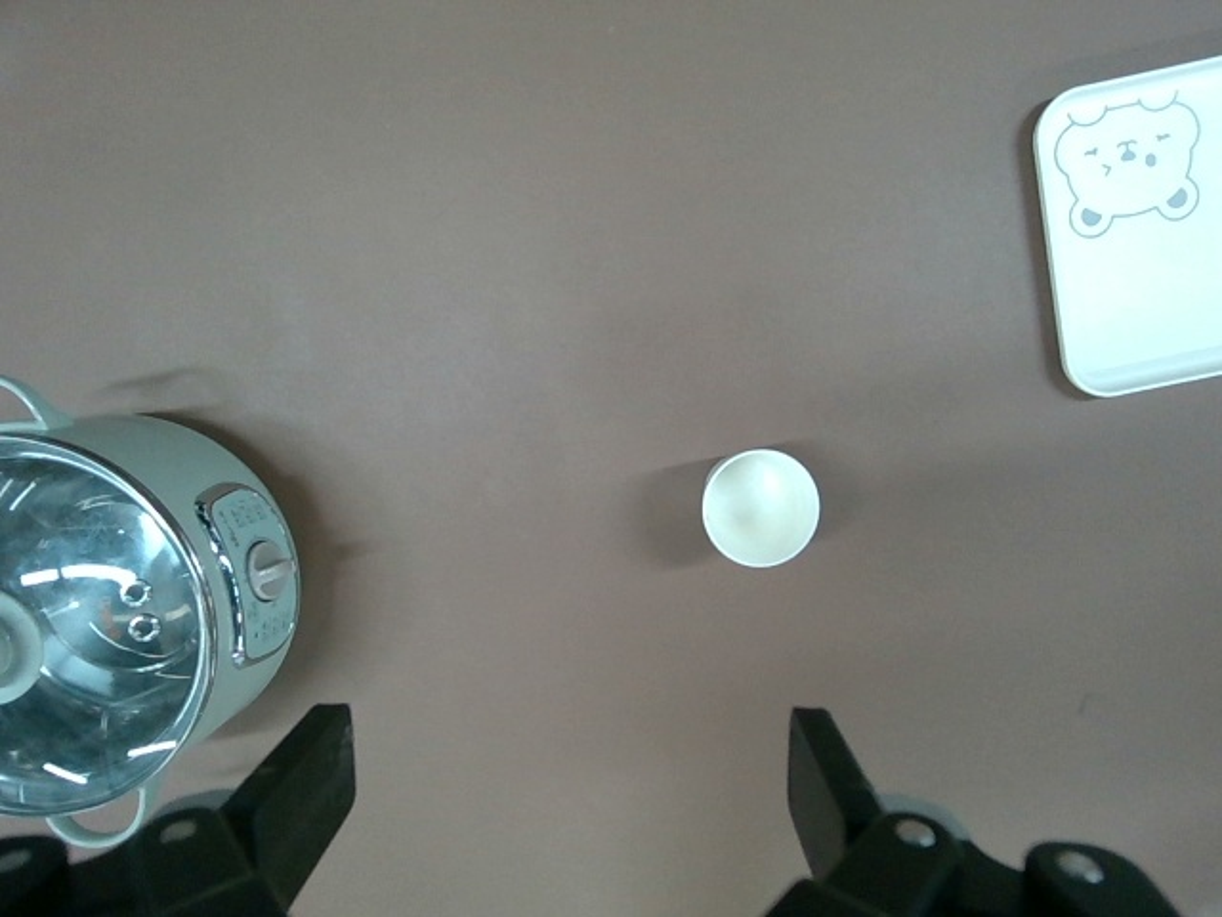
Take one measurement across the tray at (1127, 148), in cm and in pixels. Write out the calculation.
True size: about 22.4 cm
Edge pixels: (1128, 77), (1128, 392)
Apparent size = 392 - 77 = 315 px
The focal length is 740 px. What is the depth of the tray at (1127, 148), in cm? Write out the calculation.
Depth = focal length * true size / apparent size = 740 * 22.4 / 315 = 52.6 cm
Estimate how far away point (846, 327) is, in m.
0.551
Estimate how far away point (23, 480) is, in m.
0.482
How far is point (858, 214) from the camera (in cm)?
54.1
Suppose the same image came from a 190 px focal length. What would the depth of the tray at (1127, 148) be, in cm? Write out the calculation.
Depth = focal length * true size / apparent size = 190 * 22.4 / 315 = 13.5 cm
